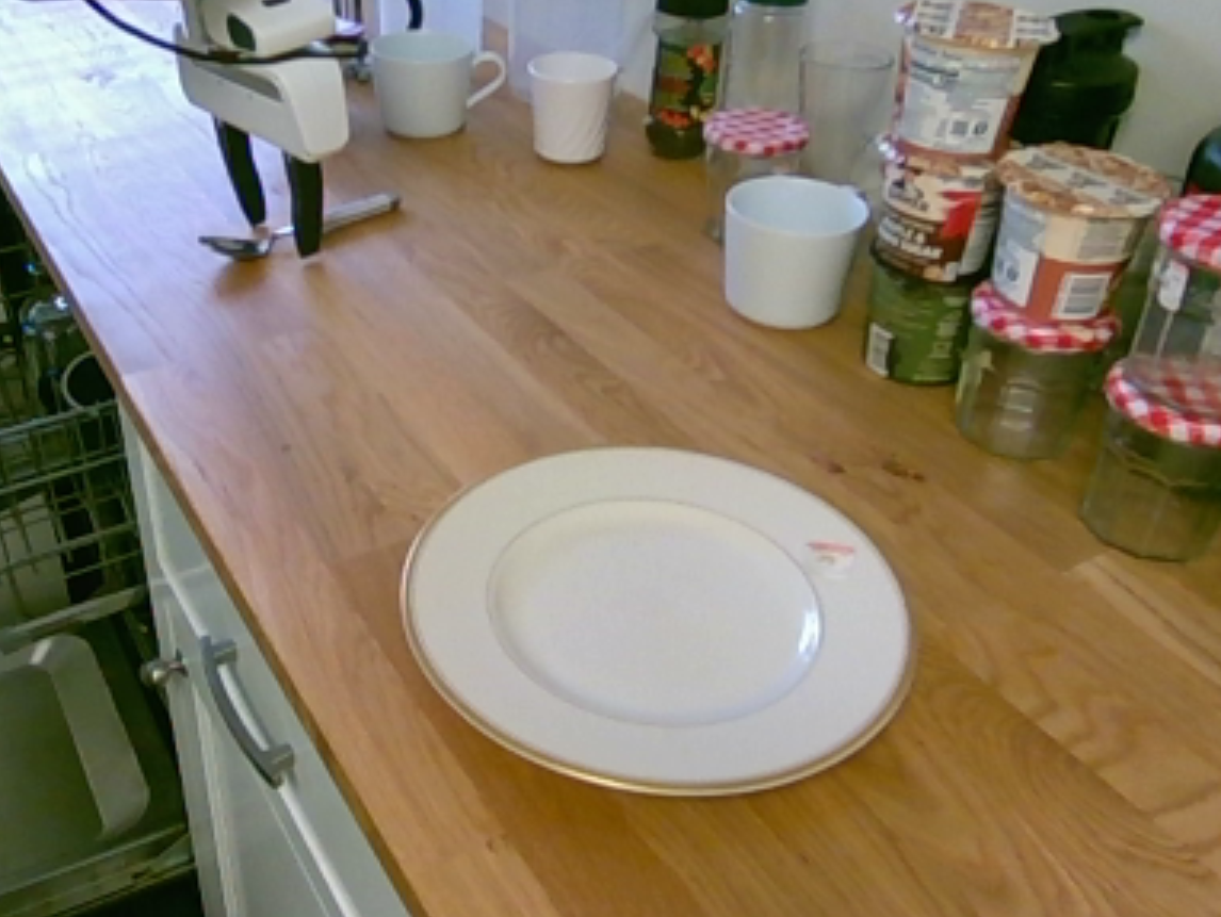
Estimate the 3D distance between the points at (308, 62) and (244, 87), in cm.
8.1
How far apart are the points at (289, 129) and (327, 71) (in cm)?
5.1
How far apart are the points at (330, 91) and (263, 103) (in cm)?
6.2
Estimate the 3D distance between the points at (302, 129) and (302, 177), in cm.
6.7
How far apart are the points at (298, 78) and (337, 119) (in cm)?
4.2
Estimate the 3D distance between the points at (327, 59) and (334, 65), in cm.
0.6
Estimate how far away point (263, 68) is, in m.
0.86
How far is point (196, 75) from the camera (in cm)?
98.8
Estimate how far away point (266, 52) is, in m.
0.85
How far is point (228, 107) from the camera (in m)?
0.96
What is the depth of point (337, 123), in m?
0.89
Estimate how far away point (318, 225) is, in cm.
97.2
